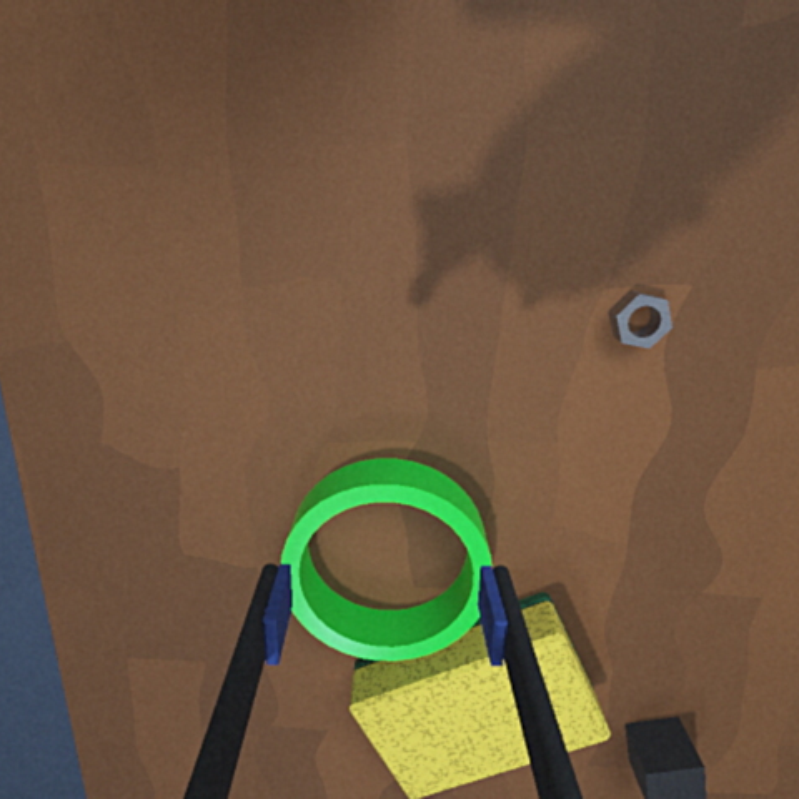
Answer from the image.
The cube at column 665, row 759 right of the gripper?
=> Yes.
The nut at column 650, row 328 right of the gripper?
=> Yes.
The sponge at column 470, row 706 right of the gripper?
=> Yes.
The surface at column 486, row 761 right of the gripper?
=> Yes.
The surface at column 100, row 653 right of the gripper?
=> No.
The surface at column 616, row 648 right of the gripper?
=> Yes.
